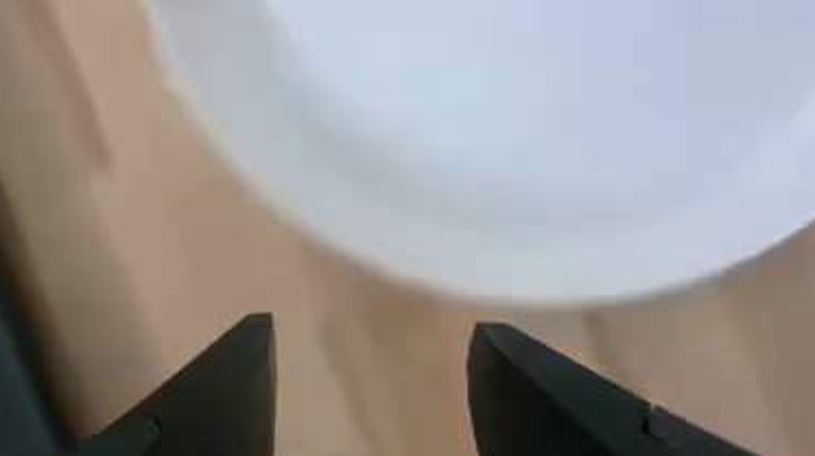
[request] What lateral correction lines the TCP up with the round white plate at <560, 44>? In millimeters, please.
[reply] 85 millimeters right
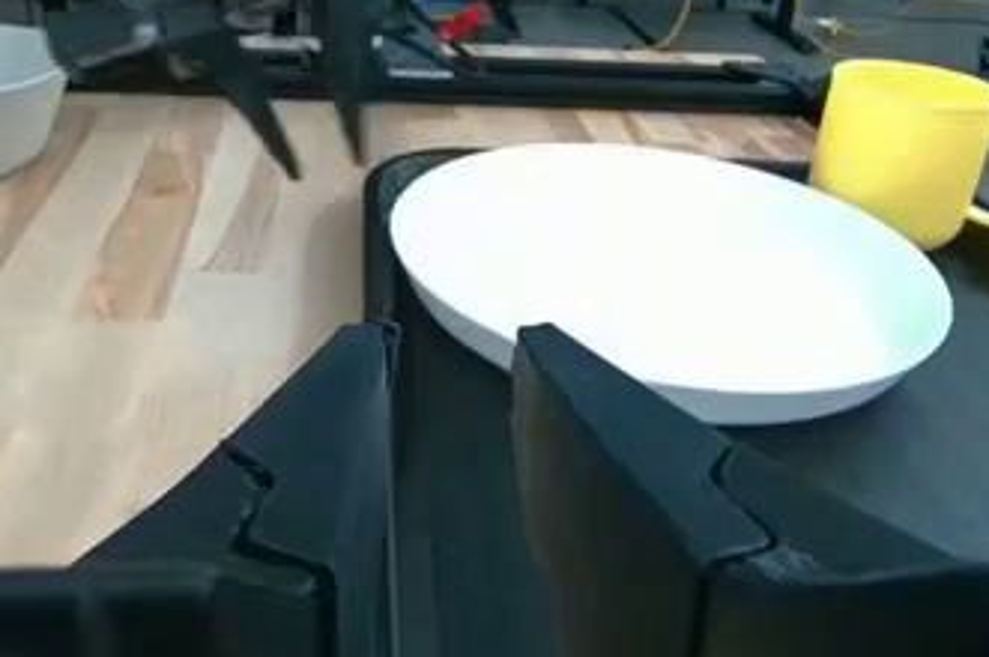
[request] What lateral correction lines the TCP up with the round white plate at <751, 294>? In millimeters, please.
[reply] 166 millimeters right
